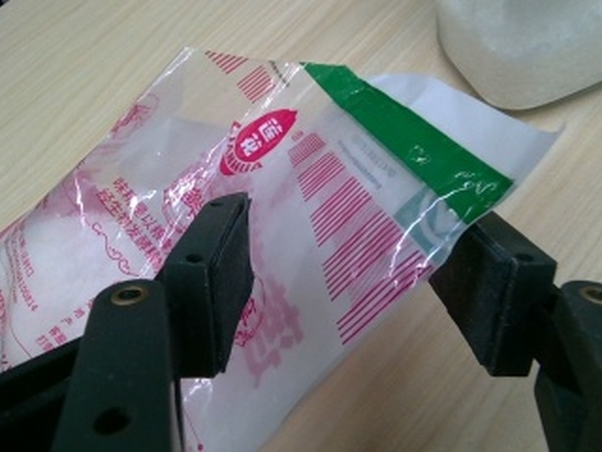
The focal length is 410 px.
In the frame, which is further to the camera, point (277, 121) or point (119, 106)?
point (119, 106)

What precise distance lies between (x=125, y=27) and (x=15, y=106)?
0.315 ft

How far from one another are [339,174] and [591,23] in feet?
0.349

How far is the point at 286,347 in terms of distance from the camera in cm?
10.1

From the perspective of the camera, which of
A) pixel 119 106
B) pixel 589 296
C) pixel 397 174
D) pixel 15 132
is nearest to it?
pixel 589 296

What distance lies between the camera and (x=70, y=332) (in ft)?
0.447

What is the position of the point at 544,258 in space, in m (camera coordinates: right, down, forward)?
(0.044, 0.006, 0.072)

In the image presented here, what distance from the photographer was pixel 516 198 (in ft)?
0.487

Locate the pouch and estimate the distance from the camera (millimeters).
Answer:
(296, 249), 104 millimeters

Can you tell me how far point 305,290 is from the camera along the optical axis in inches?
3.91

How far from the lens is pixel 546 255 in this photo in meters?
0.073

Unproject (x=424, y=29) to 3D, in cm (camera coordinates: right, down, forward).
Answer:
(6.4, -10.2, 20.8)

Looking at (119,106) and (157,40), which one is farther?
(157,40)

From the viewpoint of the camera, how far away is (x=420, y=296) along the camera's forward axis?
142 mm

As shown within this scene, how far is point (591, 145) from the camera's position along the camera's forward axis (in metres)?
0.149

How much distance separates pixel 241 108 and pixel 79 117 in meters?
0.179

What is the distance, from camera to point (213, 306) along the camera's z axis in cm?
7.5
